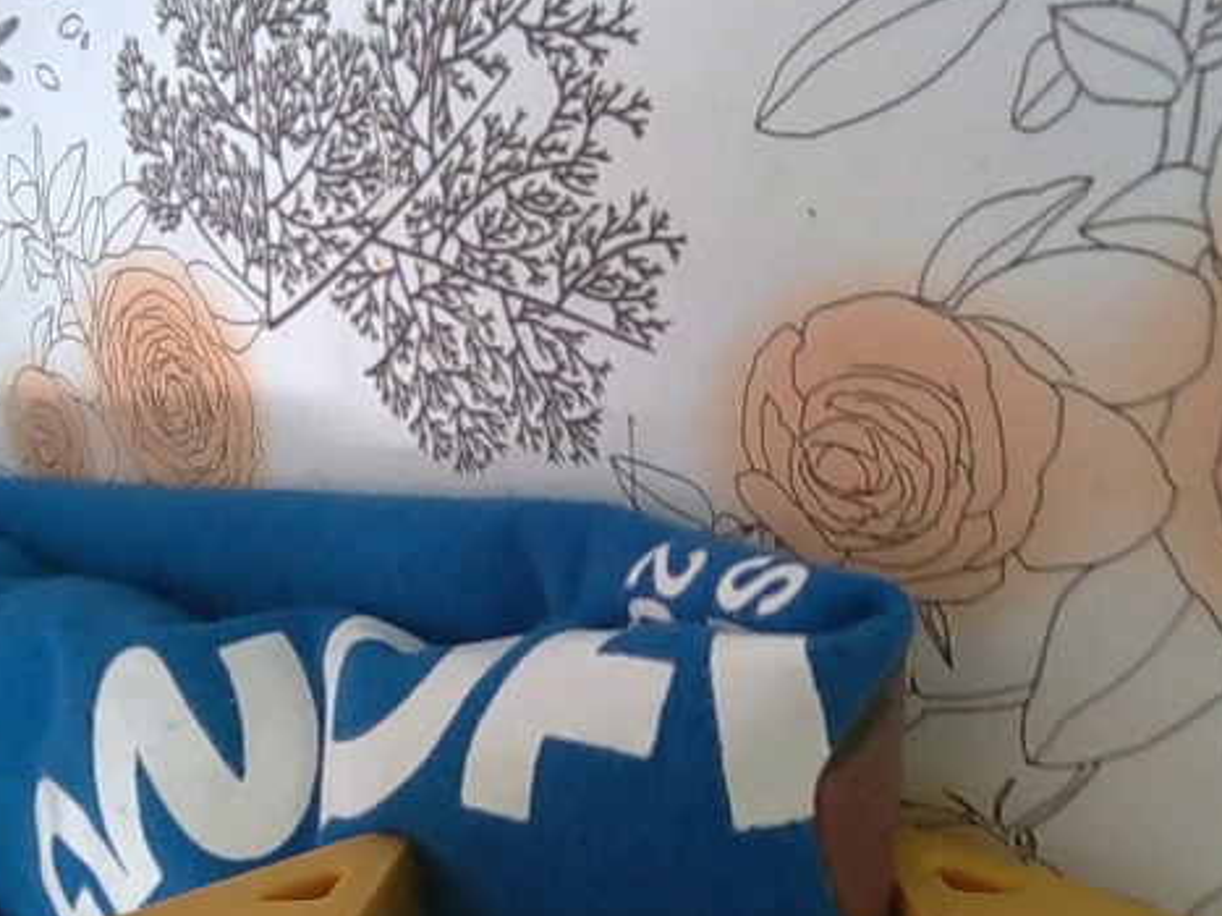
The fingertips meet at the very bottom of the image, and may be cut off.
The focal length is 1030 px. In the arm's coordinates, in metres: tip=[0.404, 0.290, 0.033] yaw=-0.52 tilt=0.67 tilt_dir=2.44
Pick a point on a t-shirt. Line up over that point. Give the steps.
T-shirt: pixel (446, 668)
Where the gripper would land: (637, 884)
Gap right in the image ≈ -0.018 m
Gap up in the image ≈ 0.018 m
Image right, in the arm's axes = (cos(yaw), sin(yaw)) = (cos(-0.52), sin(-0.52)) = (0.868, -0.497)
Image up, in the arm's axes = (-sin(yaw), cos(yaw)) = (0.497, 0.868)
Move = gap right · image right + gap up · image up = -0.018 · (0.868, -0.497) + 0.018 · (0.497, 0.868) = (-0.007, 0.025) m
Target = tip + move = (0.404, 0.290) + (-0.007, 0.025) = (0.397, 0.315) m
Length of the move = √((-0.007)² + 0.025²) = 0.026 m
Already lined up (within 0.02 m)? 0.026 ≥ 0.02, so no
